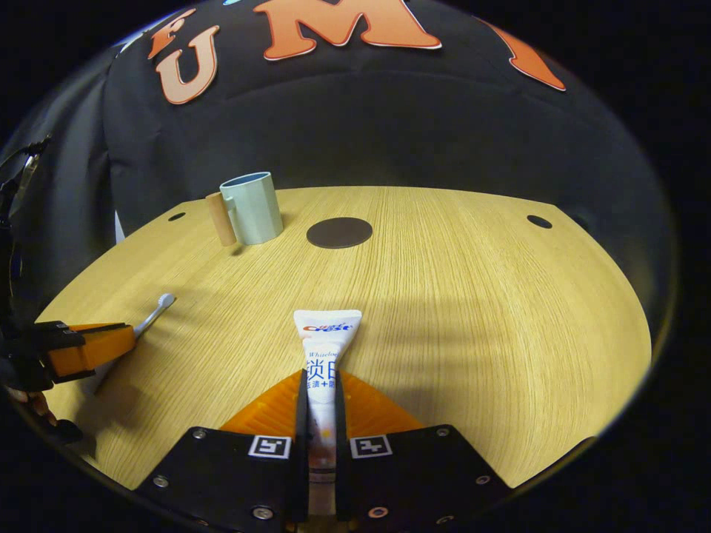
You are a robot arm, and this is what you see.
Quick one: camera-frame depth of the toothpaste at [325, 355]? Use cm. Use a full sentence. From where the picture was taken, the toothpaste at [325, 355] is about 14.1 centimeters away.
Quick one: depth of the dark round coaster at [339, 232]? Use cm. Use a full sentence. From where the picture was taken, the dark round coaster at [339, 232] is about 31.8 centimeters away.
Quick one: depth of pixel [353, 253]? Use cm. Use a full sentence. From where the picture was taken, pixel [353, 253] is about 27.5 centimeters away.
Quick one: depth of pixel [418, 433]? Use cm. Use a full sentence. From where the picture was taken, pixel [418, 433] is about 6.5 centimeters away.
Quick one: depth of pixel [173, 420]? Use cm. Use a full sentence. From where the picture was taken, pixel [173, 420] is about 9.9 centimeters away.
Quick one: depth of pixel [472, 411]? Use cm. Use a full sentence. From where the picture was taken, pixel [472, 411] is about 11.4 centimeters away.
